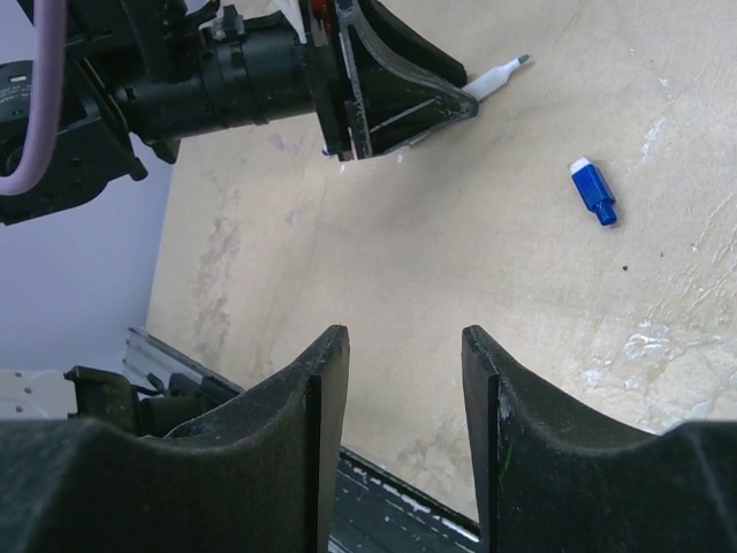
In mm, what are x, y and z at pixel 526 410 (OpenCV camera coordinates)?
(27, 22, 81)

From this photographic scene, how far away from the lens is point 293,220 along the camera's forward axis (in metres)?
0.49

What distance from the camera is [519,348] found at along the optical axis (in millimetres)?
288

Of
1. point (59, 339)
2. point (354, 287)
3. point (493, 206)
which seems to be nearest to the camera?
point (493, 206)

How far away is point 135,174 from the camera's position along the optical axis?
0.955ft

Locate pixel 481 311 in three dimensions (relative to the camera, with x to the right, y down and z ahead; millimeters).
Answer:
(73, 22, 313)

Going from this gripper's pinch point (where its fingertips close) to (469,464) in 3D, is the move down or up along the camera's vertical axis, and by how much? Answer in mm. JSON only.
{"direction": "down", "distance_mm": 100}

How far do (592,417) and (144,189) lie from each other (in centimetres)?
79.8

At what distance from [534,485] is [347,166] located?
1.303 ft

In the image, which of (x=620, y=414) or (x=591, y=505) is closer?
(x=591, y=505)

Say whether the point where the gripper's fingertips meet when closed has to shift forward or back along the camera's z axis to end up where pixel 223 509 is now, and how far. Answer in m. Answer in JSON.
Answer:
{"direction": "back", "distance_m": 0.092}

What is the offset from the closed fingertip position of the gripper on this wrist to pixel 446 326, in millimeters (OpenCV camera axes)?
(42, 16, 183)

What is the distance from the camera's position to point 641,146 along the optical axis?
24.9cm

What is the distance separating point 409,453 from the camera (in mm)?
343

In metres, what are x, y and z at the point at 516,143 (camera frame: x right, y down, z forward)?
(0.094, -0.084, 0.308)

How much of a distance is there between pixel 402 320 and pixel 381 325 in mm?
22

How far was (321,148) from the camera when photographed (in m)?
0.47

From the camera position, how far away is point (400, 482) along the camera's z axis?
34.8cm

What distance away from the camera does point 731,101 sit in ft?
0.72

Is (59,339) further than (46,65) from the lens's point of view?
Yes

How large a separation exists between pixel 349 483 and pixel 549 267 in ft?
0.73

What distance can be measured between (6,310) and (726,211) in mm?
788

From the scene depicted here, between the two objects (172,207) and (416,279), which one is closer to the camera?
(416,279)

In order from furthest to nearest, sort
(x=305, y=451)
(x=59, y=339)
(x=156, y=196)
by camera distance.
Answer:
(x=156, y=196) → (x=59, y=339) → (x=305, y=451)

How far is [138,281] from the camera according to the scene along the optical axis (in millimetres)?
779

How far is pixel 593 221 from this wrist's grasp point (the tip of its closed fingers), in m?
0.17

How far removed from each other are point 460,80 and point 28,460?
1.124 feet
